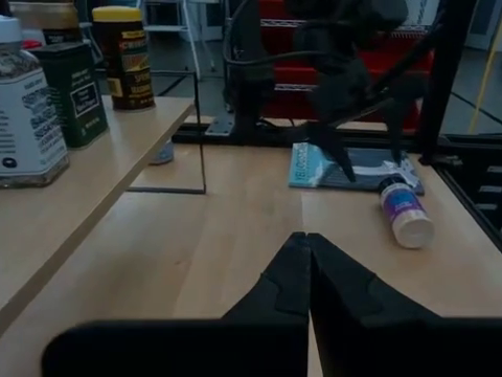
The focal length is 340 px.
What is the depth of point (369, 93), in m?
0.404
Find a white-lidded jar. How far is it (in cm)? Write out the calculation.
Pixel: (405, 213)
Opposite edges: (389, 220), (420, 204)
Apparent span = sqrt((420 - 389)^2 + (220 - 204)^2) = 35 px
Physical span: about 4.3 cm
Depth = focal length * physical span / apparent span = 340 * 4.3 / 35 = 41.8 cm
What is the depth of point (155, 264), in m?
0.385
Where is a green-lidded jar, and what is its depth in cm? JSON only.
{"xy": [65, 58], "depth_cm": 27.0}
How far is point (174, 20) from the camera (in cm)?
474.9
